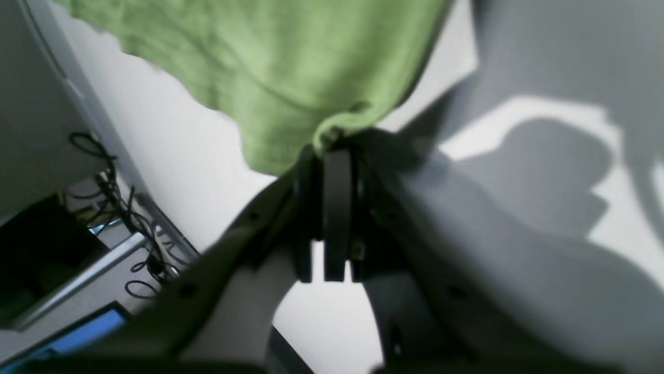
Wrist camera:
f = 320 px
For this image, determine the depth of the surface at (370, 183).
A) 9.7cm
B) 5.1cm
C) 18.4cm
Answer: A
Say the depth of the surface at (117, 315).
A) 72.0cm
B) 120.0cm
Answer: A
what's the real distance the surface at (43, 271) to the surface at (441, 116)
A) 133.8cm
B) 72.4cm
Answer: A
If I drew a straight line from the surface at (370, 183) to the surface at (117, 315), how long would it be?
A) 174.5cm
B) 41.5cm
C) 85.1cm
D) 358.0cm
Answer: C
What's the depth of the surface at (288, 191) in this frame?
A) 3.0cm
B) 5.4cm
C) 1.7cm
D) 9.7cm
Answer: D
Give the depth of the surface at (358, 248) relative to the camera.
A) 9.9cm
B) 36.2cm
C) 23.5cm
D) 15.2cm
Answer: A
Can you tell me which is farther away, the surface at (441, 116) or the surface at (43, 271)?
A) the surface at (441, 116)
B) the surface at (43, 271)
Answer: B
Would you say the surface at (466, 176) sits under 20cm away from the camera?
A) No
B) Yes
Answer: B
